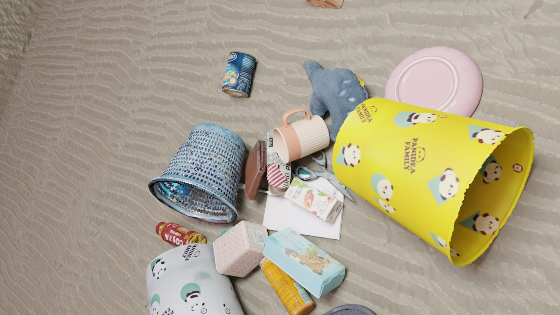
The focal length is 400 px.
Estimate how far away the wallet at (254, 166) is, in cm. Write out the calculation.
Opposite edges: (257, 141), (254, 200)
Real span ~ 14.4 cm
Span in pixels = sqrt((257 - 254)**2 + (200 - 141)**2) = 59 px
Depth = focal length * real span / span in pixels = 400 * 14.4 / 59 = 97.6 cm
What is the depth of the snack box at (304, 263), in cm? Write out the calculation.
Opposite edges: (271, 234), (336, 287)
Real span ~ 18.0 cm
Span in pixels = sqrt((336 - 271)**2 + (287 - 234)**2) = 84 px
Depth = focal length * real span / span in pixels = 400 * 18.0 / 84 = 85.7 cm
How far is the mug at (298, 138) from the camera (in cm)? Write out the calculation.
Opposite edges: (273, 146), (326, 124)
Real span ~ 12.6 cm
Span in pixels = sqrt((326 - 273)**2 + (146 - 124)**2) = 57 px
Depth = focal length * real span / span in pixels = 400 * 12.6 / 57 = 88.4 cm
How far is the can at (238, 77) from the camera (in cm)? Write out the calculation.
Opposite edges: (243, 52), (234, 96)
Real span ~ 12.5 cm
Span in pixels = sqrt((243 - 234)**2 + (96 - 52)**2) = 45 px
Depth = focal length * real span / span in pixels = 400 * 12.5 / 45 = 111.1 cm
